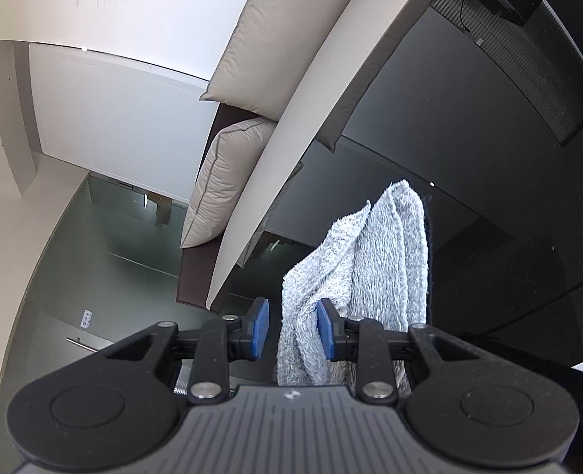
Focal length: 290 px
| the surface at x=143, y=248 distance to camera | 3.337 meters |
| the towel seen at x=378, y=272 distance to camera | 0.144 meters |
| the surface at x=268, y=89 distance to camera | 1.080 meters |
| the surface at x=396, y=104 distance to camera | 1.451 meters |
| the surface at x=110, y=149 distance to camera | 1.770 meters |
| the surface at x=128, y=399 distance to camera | 0.050 meters |
